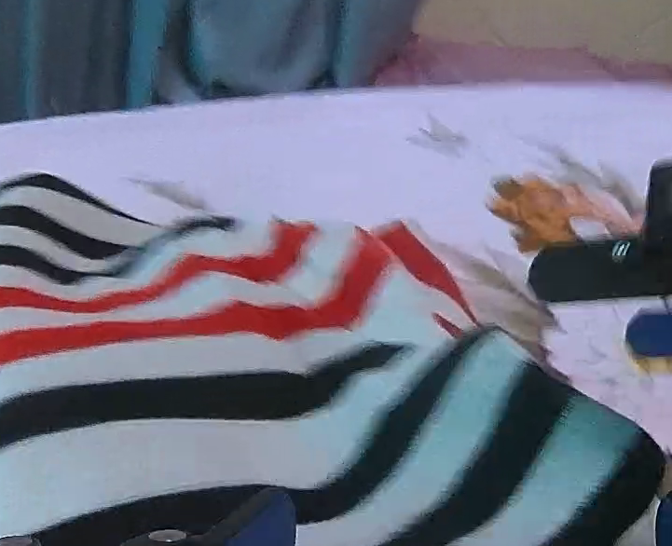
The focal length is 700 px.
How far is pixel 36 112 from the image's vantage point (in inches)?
55.22

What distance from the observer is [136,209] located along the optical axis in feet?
1.396

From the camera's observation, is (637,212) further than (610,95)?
No

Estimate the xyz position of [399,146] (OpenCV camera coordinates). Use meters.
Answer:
(0.048, -0.101, 0.553)

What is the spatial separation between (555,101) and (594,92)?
76mm

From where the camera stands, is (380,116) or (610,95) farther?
(610,95)

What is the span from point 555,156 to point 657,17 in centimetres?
185.6

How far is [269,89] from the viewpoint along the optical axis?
1.526 m

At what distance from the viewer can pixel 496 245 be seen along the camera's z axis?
1.438 feet

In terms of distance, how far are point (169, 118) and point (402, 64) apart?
121.1 centimetres

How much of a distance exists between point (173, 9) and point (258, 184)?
1.105m

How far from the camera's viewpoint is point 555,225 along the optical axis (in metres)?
0.473

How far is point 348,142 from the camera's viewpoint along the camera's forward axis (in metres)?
0.547

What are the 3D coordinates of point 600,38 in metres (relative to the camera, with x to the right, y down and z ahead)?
(0.790, -0.749, 1.990)

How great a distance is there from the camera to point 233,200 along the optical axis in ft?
1.467

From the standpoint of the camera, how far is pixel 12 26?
1.307 m

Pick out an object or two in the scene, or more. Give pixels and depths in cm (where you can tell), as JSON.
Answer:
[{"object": "small garment", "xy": [255, 379]}, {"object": "flowered bedsheet", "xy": [293, 146], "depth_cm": 52.6}]
